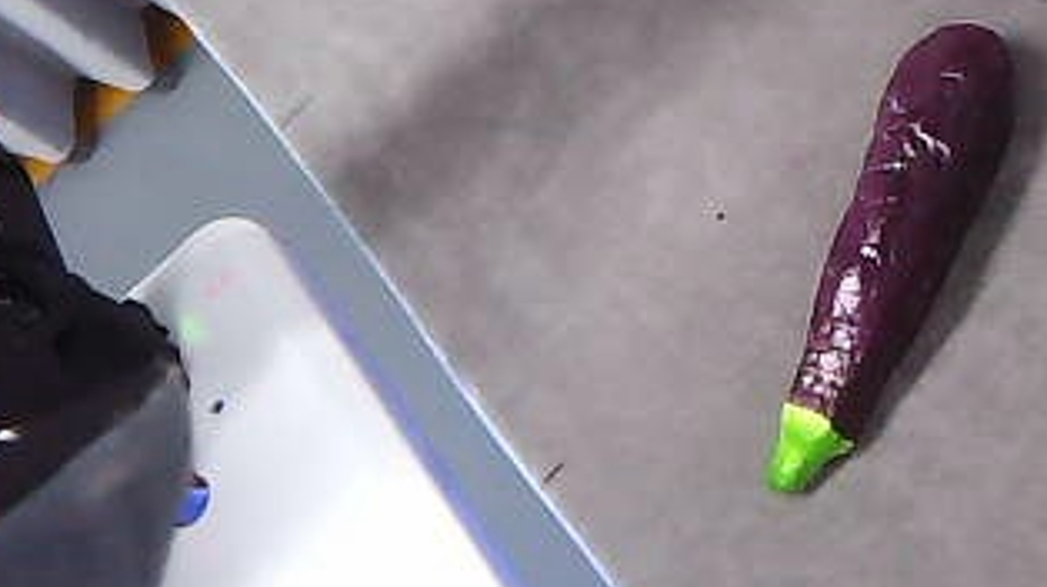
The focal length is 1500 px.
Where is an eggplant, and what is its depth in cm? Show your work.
Pixel: (908, 198)
Opposite edges: (822, 482), (978, 24)
Span in the image = √((978 - 822)² + (482 - 24)²) = 484 px
Actual span ≈ 16.2 cm
Depth = focal length × actual span / span in the image = 1500 × 16.2 / 484 = 50.2 cm
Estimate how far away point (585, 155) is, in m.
0.589
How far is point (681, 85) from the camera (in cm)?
58.6
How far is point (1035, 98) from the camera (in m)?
0.526
